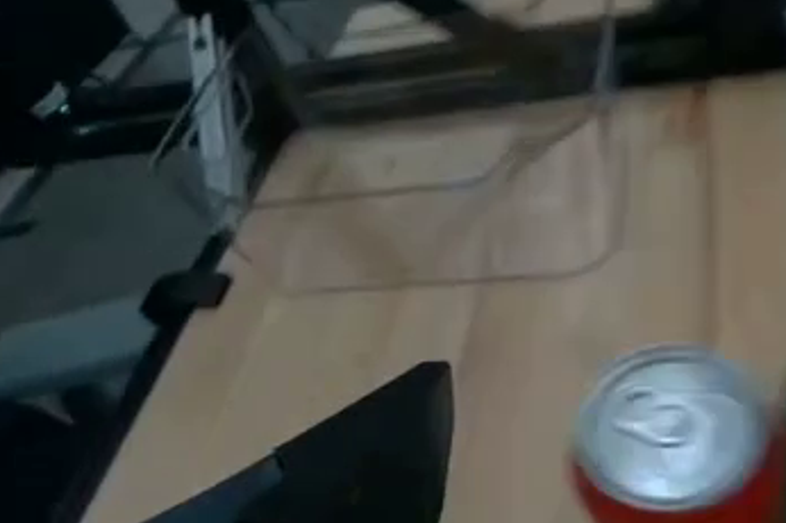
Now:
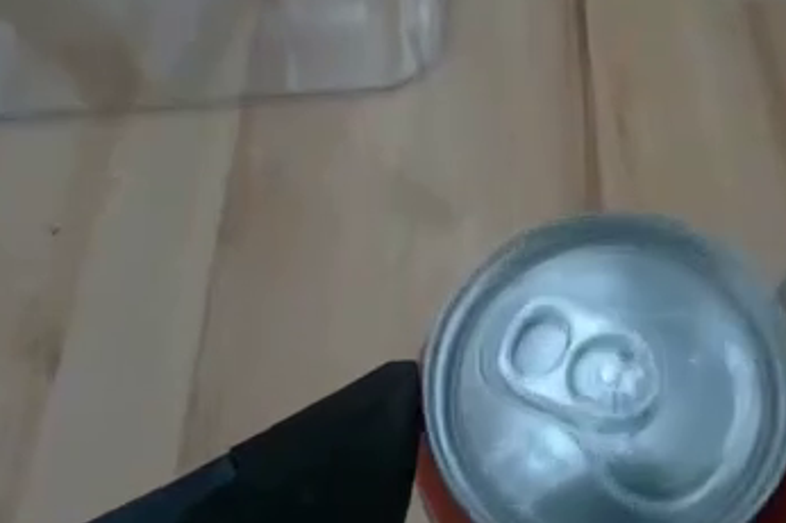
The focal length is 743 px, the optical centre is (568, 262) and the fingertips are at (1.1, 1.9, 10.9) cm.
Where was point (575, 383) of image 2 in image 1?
[653, 425]
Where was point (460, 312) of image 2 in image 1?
[597, 393]
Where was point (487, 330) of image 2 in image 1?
[612, 401]
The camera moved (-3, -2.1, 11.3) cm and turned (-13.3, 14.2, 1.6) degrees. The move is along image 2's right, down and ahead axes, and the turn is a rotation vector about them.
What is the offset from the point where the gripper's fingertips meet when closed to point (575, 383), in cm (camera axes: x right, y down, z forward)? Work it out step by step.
In image 1: (653, 425)
Lens distortion: small
Corrected for the turn = (653, 425) rotated by (13.3, -14.2, -1.6) degrees = (469, 249)
Shift in y = 249 − 383 = -134 px
Pixels from centre = 249 − 262 = -13 px
Depth = (focal length × move down − pixels from centre × move ahead) / shift = (743 × (-2.1) − (-13) × 11.3) / (-134) = (-1560.3 − (-146.9)) / (-134) = -1413.4 / (-134) = 10.5 cm
Right of the camera = (x − centre x) × depth / focal length = (575 − 568) × 10.5 / 743 = 0.1 cm
Down from the camera = (y − centre y) × depth / focal length = (383 − 262) × 10.5 / 743 = 1.7 cm
From the fingertips = (right, down, depth) − fingertips = (0.1, 1.7, 10.5) − (1.1, 1.9, 10.9) = (-1.0, -0.2, -0.4) cm
Is that point where the fingertips would close? yes
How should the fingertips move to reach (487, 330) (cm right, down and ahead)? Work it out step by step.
In image 1: (612, 401)
Lens distortion: small
Corrected for the turn = (612, 401) rotated by (13.3, -14.2, -1.6) degrees = (428, 228)
Shift in y = 228 − 330 = -102 px
Pixels from centre = 228 − 262 = -34 px
Depth = (focal length × move down − pixels from centre × move ahead) / shift = (743 × (-2.1) − (-34) × 11.3) / (-102) = (-1560.3 − (-384.2)) / (-102) = -1176.1 / (-102) = 11.5 cm
Right of the camera = (x − centre x) × depth / focal length = (487 − 568) × 11.5 / 743 = -1.3 cm
Down from the camera = (y − centre y) × depth / focal length = (330 − 262) × 11.5 / 743 = 1.1 cm
From the fingertips = (right, down, depth) − fingertips = (-1.3, 1.1, 11.5) − (1.1, 1.9, 10.9) = (-2.4, -0.8, 0.6) cm
Is that point where the fingertips would close? maybe
